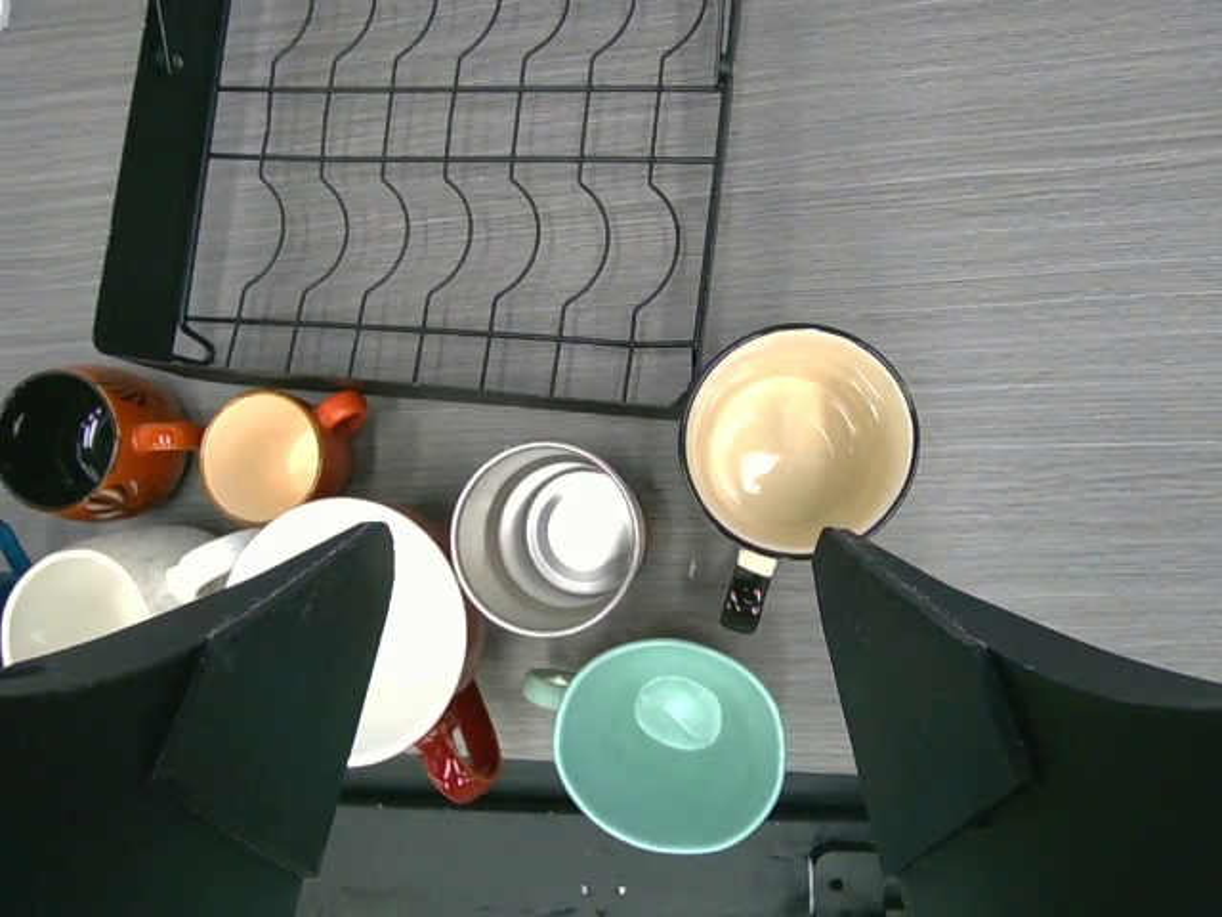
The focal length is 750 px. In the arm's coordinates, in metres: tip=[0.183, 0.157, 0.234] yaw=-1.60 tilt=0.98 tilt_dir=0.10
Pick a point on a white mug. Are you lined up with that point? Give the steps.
White mug: pixel (104, 583)
Going straight down, the gripper lands at: (698, 536)
Offset right in the image ~ -0.263 m
Offset up in the image ~ -0.022 m
Image right, in the arm's axes = (cos(yaw), sin(yaw)) = (cos(-1.60), sin(-1.60)) = (-0.029, -1.000)
Image up, in the arm's axes = (-sin(yaw), cos(yaw)) = (1.000, -0.029)
Move = offset right * image right + offset up * image up = -0.263 * (-0.029, -1.000) + (-0.022) * (1.000, -0.029) = (-0.014, 0.264) m
Target = tip + move = (0.183, 0.157) + (-0.014, 0.264) = (0.169, 0.421) m
Distance to move = sqrt((-0.014)**2 + 0.264**2) = 0.264 m
Lined up (within 0.02 m)? 0.264 >= 0.02, so no
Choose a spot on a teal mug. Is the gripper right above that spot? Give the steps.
Teal mug: pixel (669, 730)
Going straight down, the gripper lands at: (698, 536)
Offset right in the image ~ -0.014 m
Offset up in the image ~ -0.092 m
Image right, in the arm's axes = (cos(yaw), sin(yaw)) = (cos(-1.60), sin(-1.60)) = (-0.029, -1.000)
Image up, in the arm's axes = (-sin(yaw), cos(yaw)) = (1.000, -0.029)
Move = offset right * image right + offset up * image up = -0.014 * (-0.029, -1.000) + (-0.092) * (1.000, -0.029) = (-0.092, 0.017) m
Target = tip + move = (0.183, 0.157) + (-0.092, 0.017) = (0.091, 0.174) m
Distance to move = sqrt((-0.092)**2 + 0.017**2) = 0.094 m
Lined up (within 0.02 m)? 0.094 >= 0.02, so no
